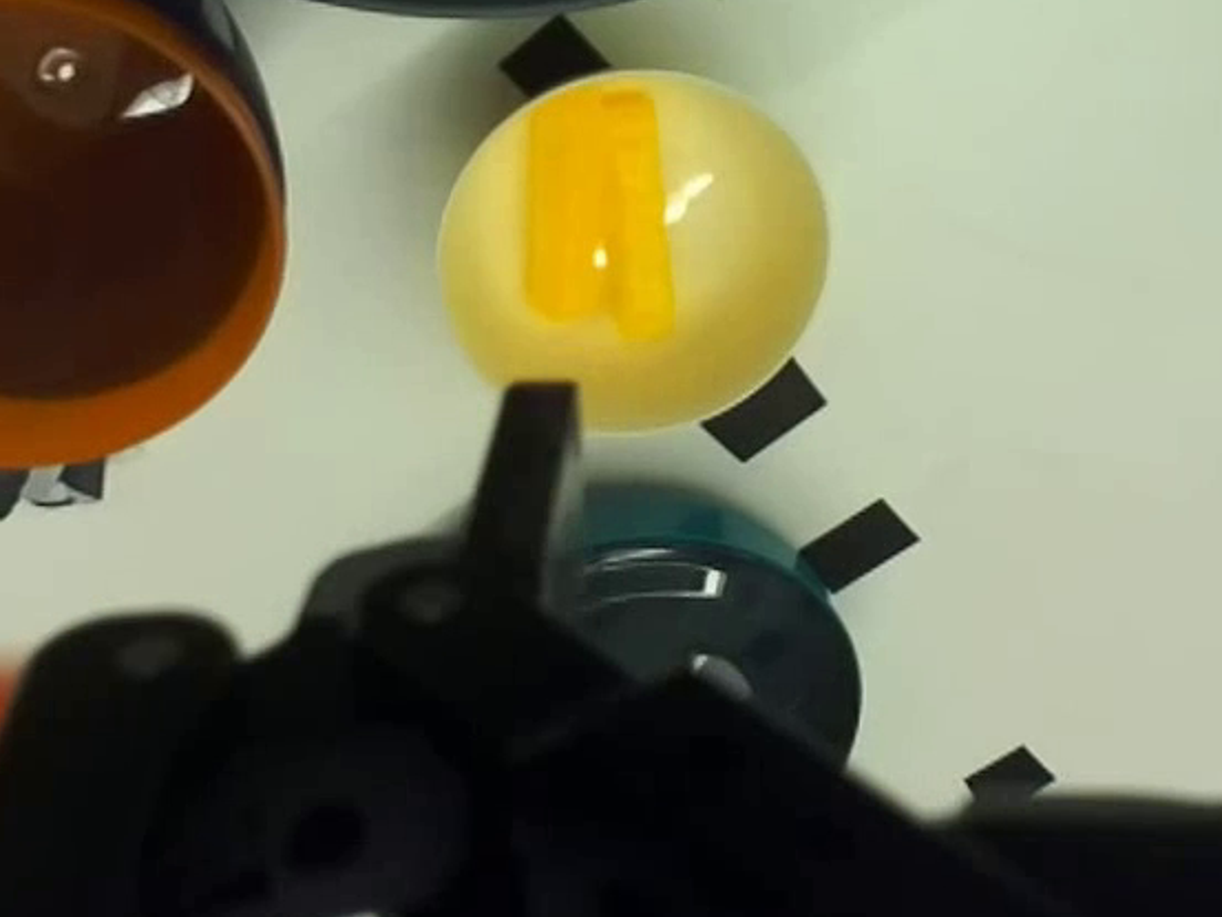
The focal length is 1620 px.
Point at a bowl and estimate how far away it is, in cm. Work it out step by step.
Location: (745, 233)
Edges: (460, 172), (808, 323)
Apparent span = √((808 - 460)² + (323 - 172)²) = 379 px
Real span ≈ 8.1 cm
Distance = focal length × real span / apparent span = 1620 × 8.1 / 379 = 34.6 cm
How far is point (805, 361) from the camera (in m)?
0.394
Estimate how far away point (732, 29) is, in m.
0.355
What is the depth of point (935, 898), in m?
0.079
